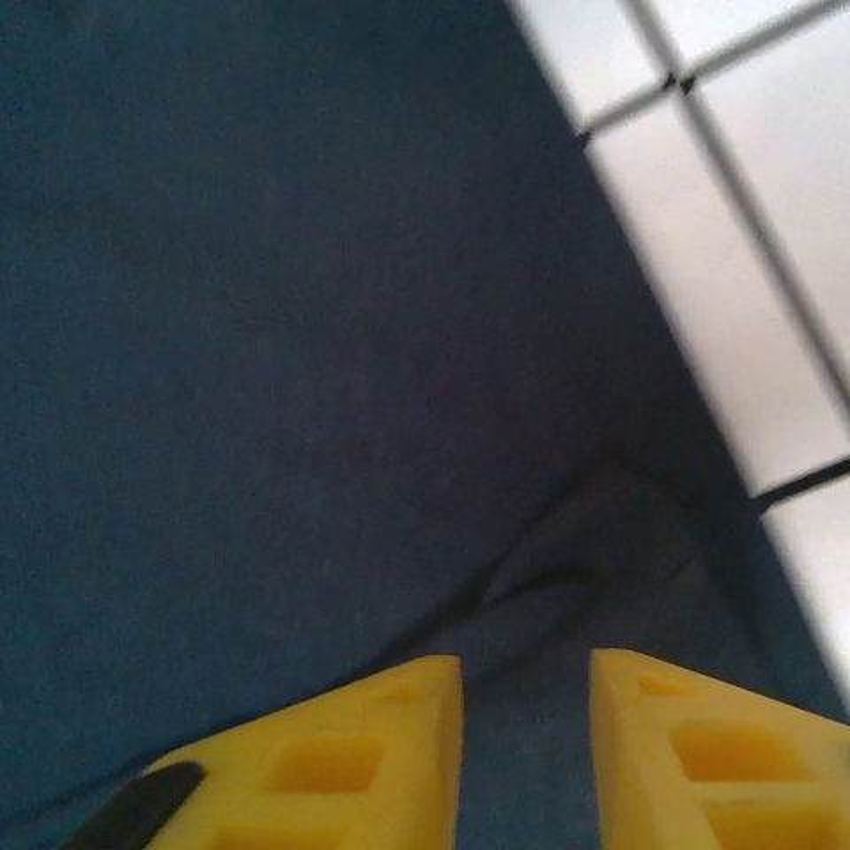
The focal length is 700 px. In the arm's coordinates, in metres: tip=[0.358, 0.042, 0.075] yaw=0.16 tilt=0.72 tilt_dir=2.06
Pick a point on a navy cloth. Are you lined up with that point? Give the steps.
Navy cloth: pixel (300, 309)
Where the gripper would land if it went straight down: (604, 645)
Error right in the image ≈ -0.078 m
Error up in the image ≈ 0.087 m
Image right, in the arm's axes = (cos(yaw), sin(yaw)) = (cos(0.16), sin(0.16)) = (0.987, 0.159)
Image up, in the arm's axes = (-sin(yaw), cos(yaw)) = (-0.159, 0.987)
Move = error right × image right + error up × image up = -0.078 × (0.987, 0.159) + 0.087 × (-0.159, 0.987) = (-0.091, 0.073) m
Target = tip + move = (0.358, 0.042) + (-0.091, 0.073) = (0.267, 0.115) m
Length of the move = √((-0.091)² + 0.073²) = 0.117 m
Lined up (within 0.02 m)? 0.117 ≥ 0.02, so no
